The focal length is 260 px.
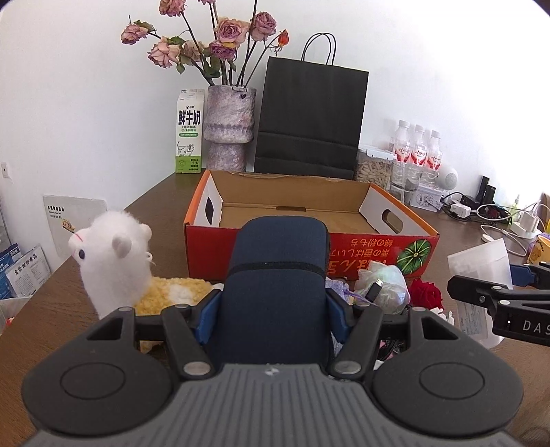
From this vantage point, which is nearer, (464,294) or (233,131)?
(464,294)

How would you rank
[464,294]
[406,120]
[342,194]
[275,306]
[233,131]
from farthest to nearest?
1. [406,120]
2. [233,131]
3. [342,194]
4. [464,294]
5. [275,306]

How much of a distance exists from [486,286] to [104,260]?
256mm

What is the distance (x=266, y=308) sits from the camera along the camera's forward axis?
0.123 metres

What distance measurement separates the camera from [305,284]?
0.132 m

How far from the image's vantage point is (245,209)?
48.0 centimetres

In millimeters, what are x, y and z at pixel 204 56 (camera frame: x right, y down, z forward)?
(-167, -425, 508)

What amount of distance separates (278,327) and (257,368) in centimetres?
5.8

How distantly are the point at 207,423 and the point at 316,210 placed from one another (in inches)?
19.12

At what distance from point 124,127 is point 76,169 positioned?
0.301m

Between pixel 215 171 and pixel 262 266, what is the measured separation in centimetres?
34.3

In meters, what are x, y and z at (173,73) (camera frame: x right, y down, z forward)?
(-0.296, -0.467, 0.623)

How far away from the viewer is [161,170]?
0.765 metres

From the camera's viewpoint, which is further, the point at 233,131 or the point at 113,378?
the point at 233,131

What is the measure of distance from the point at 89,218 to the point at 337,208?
94.2 centimetres

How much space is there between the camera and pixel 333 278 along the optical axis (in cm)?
31.1

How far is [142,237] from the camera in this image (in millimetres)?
167

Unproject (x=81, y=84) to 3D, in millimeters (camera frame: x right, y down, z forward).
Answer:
(-687, -525, 615)

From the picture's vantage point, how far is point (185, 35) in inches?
22.08

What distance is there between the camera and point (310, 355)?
0.356 ft

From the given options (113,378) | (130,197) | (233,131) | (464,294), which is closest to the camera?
(113,378)

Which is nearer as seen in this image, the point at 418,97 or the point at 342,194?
the point at 342,194

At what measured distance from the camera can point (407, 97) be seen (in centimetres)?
61.8
